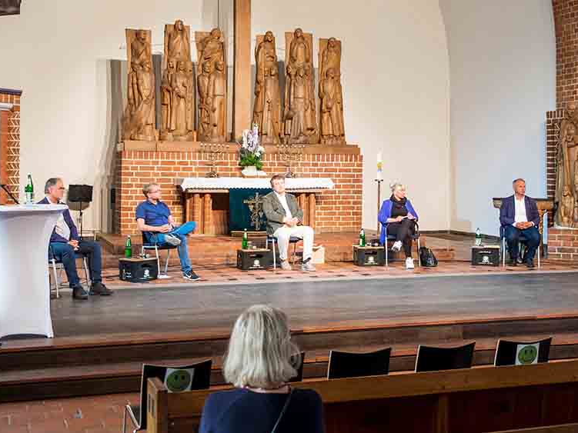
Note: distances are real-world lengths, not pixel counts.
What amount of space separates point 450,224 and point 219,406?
1278cm

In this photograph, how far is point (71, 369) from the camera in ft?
16.7

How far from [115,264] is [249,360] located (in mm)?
7681

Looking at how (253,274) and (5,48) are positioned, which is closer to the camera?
(253,274)

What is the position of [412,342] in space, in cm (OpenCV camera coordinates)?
(88, 89, 594)

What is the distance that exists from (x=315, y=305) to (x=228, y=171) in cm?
513

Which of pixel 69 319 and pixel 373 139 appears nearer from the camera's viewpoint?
pixel 69 319

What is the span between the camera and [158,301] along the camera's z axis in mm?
7028

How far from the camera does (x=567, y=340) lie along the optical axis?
5.97 meters

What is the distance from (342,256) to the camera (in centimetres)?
1046

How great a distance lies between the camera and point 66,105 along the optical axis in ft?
41.0

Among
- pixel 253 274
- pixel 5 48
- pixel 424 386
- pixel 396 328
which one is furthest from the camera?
pixel 5 48

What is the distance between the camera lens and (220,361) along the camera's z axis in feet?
17.6

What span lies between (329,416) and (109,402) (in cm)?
214

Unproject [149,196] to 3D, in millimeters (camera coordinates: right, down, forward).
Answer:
(-1374, -197, 8327)

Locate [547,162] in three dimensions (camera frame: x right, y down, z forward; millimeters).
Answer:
(3609, -752, 11662)

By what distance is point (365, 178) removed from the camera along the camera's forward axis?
45.9 ft

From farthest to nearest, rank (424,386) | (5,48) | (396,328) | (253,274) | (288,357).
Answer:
(5,48), (253,274), (396,328), (424,386), (288,357)

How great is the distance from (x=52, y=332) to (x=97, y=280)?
6.42 feet

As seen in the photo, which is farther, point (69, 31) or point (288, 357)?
point (69, 31)

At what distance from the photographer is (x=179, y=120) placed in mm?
11800

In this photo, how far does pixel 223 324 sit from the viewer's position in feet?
19.4

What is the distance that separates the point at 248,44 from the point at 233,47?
1.25 feet
